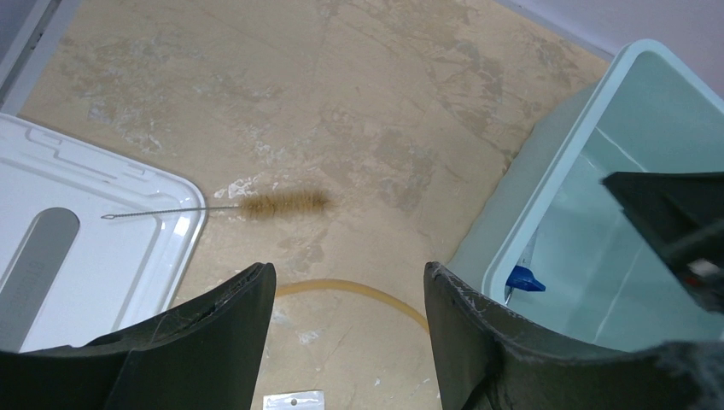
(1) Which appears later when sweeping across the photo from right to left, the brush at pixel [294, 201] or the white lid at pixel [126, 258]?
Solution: The white lid
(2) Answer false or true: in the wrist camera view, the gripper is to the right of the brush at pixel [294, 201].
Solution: True
